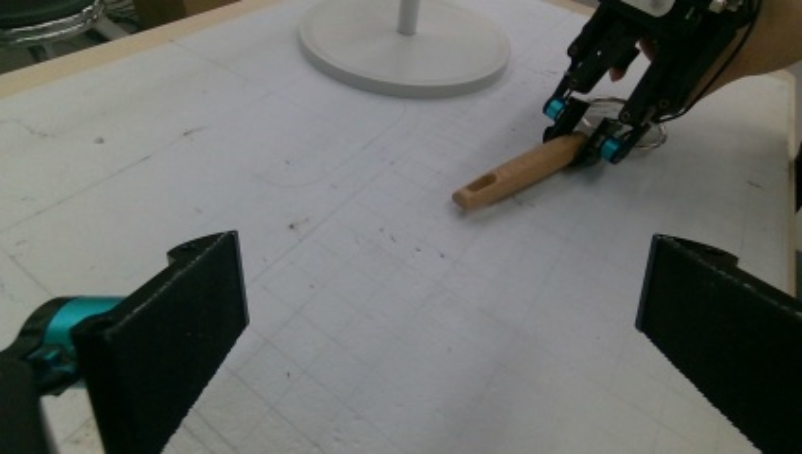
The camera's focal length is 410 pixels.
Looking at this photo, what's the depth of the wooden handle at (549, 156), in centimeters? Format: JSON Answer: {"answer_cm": 28.7}
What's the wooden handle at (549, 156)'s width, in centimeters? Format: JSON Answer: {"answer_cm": 2.1}
